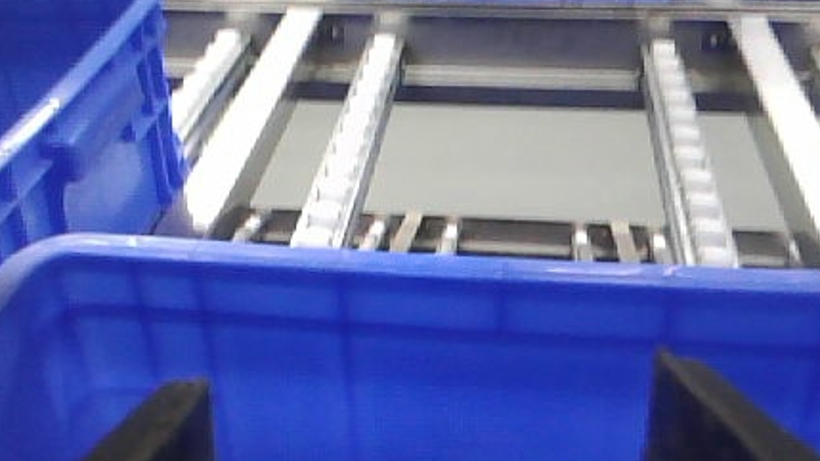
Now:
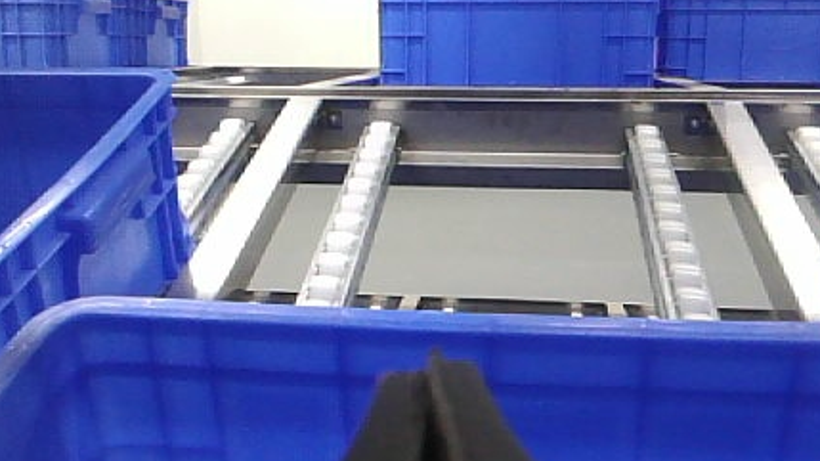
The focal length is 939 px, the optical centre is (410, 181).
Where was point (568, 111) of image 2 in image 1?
[581, 26]
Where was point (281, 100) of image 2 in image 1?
[279, 13]
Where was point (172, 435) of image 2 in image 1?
[164, 378]
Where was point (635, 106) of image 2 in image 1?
[651, 22]
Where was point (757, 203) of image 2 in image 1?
[778, 127]
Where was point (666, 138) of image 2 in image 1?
[683, 56]
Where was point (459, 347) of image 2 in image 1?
[469, 294]
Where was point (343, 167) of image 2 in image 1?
[344, 85]
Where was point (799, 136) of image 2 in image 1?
out of view
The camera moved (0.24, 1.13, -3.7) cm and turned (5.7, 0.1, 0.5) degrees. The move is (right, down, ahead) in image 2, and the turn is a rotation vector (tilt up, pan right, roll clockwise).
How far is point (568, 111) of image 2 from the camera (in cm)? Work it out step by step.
Same point in image 1: (581, 26)
Lens distortion: small
Corrected for the turn = (581, 26) rotated by (-5.7, -0.1, -0.5) degrees = (576, 119)
Disparity in x = 576 − 568 = 8 px, too small to triangulate
Depth ≈ 108.5 cm
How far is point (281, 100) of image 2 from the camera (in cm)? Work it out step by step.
Same point in image 1: (279, 13)
Lens distortion: small
Corrected for the turn = (279, 13) rotated by (-5.7, -0.1, -0.5) degrees = (278, 109)
Disparity in y = 109 − 100 = 9 px, too small to triangulate
Depth ≈ 111.7 cm
